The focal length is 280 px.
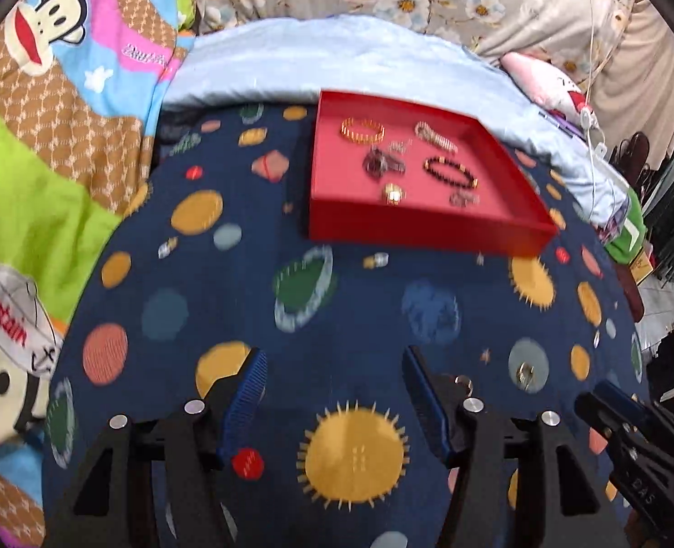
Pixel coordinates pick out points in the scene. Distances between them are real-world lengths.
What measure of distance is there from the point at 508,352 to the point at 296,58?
1.986 ft

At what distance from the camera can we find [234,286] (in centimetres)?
19.7

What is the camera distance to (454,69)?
2.084 feet

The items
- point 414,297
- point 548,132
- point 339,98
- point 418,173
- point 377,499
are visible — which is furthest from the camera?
point 548,132

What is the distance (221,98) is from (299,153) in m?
0.19

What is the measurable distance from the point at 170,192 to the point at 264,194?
10.6 centimetres

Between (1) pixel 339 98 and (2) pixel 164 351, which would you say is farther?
(1) pixel 339 98

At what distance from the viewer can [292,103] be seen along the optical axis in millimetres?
381

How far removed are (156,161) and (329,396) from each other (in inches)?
21.54

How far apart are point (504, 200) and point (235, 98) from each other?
0.41m

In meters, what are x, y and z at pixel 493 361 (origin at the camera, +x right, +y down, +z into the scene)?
(0.123, 0.067, 0.186)

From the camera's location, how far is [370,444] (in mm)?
148

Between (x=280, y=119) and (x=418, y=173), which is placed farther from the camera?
(x=280, y=119)

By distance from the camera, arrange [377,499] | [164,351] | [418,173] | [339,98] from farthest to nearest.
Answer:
1. [339,98]
2. [418,173]
3. [164,351]
4. [377,499]

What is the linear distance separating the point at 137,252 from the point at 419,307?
0.24 m

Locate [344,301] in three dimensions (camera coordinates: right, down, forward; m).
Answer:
(0.006, 0.020, 0.202)

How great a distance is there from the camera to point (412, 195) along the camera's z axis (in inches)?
10.94

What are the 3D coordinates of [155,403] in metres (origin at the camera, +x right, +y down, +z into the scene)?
(-0.119, 0.084, 0.141)

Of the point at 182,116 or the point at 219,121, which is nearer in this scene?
the point at 219,121

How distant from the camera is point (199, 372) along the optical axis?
15.9 cm

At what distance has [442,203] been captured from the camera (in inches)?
10.93

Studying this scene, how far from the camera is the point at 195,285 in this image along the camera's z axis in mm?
193

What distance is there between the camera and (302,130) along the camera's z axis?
33.5cm
